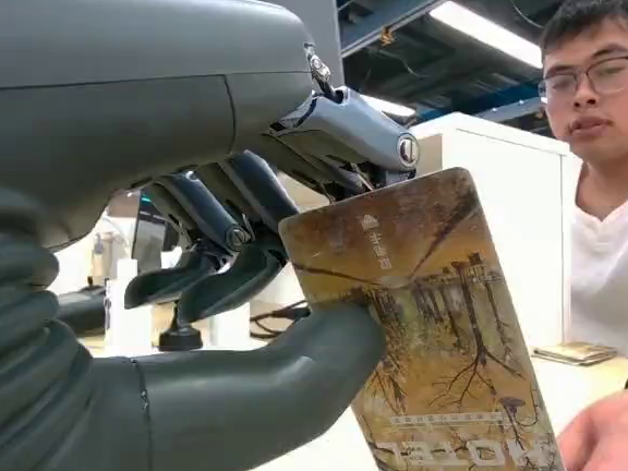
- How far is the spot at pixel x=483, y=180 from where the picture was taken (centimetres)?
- 46.3 cm
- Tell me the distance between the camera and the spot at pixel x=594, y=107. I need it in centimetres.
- 53.2 cm
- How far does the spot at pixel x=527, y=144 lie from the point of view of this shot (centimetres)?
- 48.9 cm
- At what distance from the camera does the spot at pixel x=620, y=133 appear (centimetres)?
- 53.1 cm
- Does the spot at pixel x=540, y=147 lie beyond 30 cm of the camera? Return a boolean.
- true
